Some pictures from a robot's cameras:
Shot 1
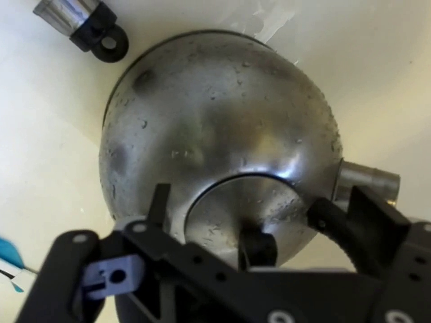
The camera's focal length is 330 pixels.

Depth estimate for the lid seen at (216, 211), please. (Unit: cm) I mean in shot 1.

The lid seen at (216, 211) sits 17.4 centimetres from the camera.

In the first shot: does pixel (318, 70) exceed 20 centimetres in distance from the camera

Yes.

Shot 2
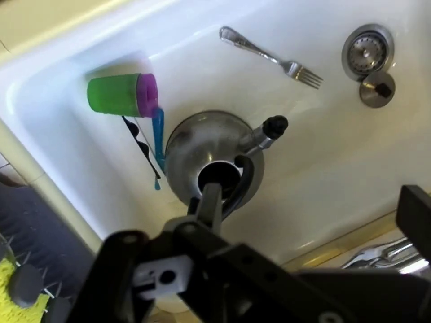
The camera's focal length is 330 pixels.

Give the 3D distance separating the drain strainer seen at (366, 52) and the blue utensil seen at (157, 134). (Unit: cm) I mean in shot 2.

The distance of the drain strainer seen at (366, 52) from the blue utensil seen at (157, 134) is about 44.1 centimetres.

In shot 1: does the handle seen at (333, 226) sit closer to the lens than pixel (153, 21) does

Yes.

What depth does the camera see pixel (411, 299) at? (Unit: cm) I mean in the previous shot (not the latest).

Pixel (411, 299) sits 7.7 centimetres from the camera.

